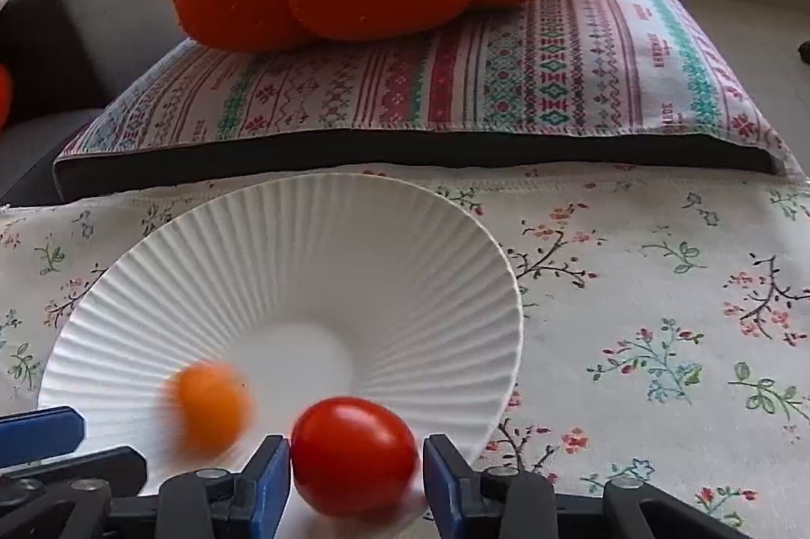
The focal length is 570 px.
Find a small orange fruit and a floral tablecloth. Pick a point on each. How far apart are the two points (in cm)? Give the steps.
Small orange fruit: at (208, 406), depth ≈ 21.6 cm
Floral tablecloth: at (740, 332), depth ≈ 21.9 cm
Gap across the image ≈ 23.8 cm
Depth gap = 21.9 − 21.6 = 0.3 cm
Distance = √(gap across the image² + depth gap²) = √(23.8² + 0.3²) = 23.8 cm
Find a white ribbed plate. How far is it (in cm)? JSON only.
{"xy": [359, 249], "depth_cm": 27.6}
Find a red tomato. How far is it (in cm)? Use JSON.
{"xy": [352, 455], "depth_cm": 13.9}
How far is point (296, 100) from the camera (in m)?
0.36
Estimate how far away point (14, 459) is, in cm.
17.5
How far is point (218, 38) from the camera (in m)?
0.38
